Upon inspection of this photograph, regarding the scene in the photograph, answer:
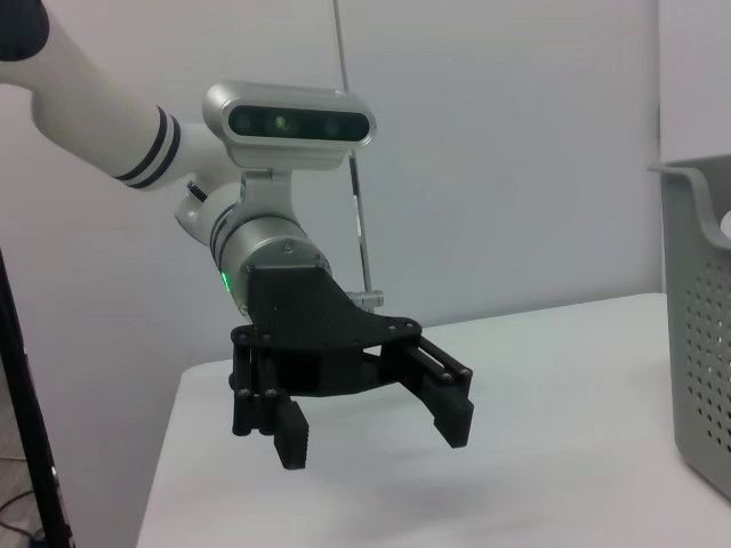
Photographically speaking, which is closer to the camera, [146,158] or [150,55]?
[146,158]

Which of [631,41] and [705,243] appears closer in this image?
[705,243]

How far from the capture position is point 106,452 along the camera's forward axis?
0.84 meters

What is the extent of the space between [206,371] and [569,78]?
1.749 feet

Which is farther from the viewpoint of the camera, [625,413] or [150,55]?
[150,55]

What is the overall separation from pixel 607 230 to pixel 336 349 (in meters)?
0.61

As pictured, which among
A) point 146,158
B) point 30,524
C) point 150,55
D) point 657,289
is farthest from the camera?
point 30,524

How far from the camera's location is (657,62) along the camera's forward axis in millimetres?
818

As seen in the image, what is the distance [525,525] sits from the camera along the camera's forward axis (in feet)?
1.35

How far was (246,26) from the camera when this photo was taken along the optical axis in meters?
0.76

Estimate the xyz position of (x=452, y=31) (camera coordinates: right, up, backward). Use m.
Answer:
(0.090, 0.276, -0.782)

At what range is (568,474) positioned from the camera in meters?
0.46

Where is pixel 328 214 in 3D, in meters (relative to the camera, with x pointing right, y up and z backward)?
(-0.052, 0.075, -0.815)

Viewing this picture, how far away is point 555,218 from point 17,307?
0.64 metres

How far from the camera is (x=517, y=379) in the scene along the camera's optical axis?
62.9 cm

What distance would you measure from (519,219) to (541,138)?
99 millimetres

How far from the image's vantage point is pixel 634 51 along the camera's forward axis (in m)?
0.81

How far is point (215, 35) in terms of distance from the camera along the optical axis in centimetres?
75.4

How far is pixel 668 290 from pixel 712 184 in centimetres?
8.3

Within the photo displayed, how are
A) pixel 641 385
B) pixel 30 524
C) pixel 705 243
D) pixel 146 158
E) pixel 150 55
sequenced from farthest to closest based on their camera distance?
pixel 30 524
pixel 150 55
pixel 641 385
pixel 146 158
pixel 705 243

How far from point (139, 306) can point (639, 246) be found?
2.003ft

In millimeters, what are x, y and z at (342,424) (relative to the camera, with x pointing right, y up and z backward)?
(-26, -124, -585)

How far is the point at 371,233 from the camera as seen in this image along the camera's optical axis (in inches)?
32.52
